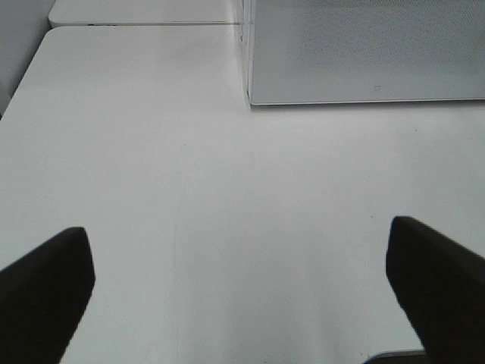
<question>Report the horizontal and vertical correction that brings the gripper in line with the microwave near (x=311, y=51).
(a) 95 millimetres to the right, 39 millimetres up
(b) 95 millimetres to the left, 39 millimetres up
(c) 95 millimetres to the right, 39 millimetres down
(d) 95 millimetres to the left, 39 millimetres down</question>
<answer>(a) 95 millimetres to the right, 39 millimetres up</answer>
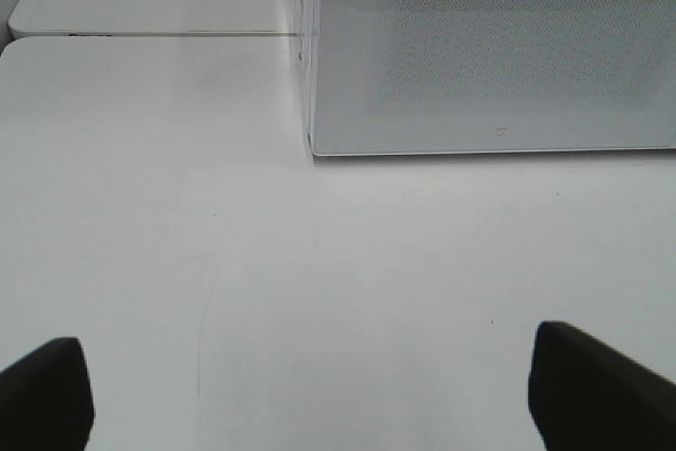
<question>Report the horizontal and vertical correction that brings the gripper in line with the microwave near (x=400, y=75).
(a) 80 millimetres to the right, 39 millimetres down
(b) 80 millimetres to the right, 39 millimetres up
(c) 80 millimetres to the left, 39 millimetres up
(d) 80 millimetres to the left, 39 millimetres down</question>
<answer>(b) 80 millimetres to the right, 39 millimetres up</answer>
